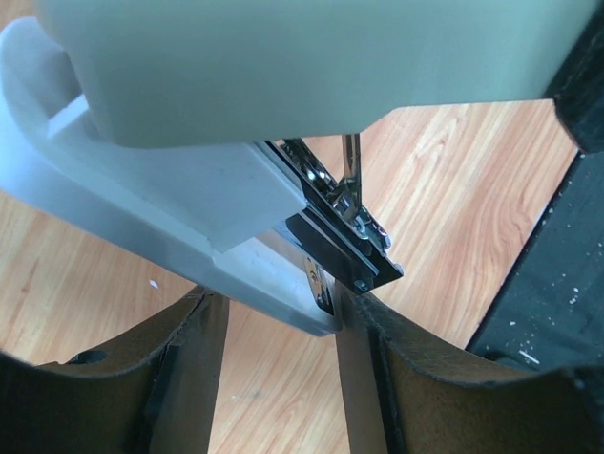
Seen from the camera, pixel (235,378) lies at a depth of twenty-four centimetres.
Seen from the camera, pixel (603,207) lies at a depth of twenty-six centimetres.
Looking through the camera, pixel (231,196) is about six centimetres away.
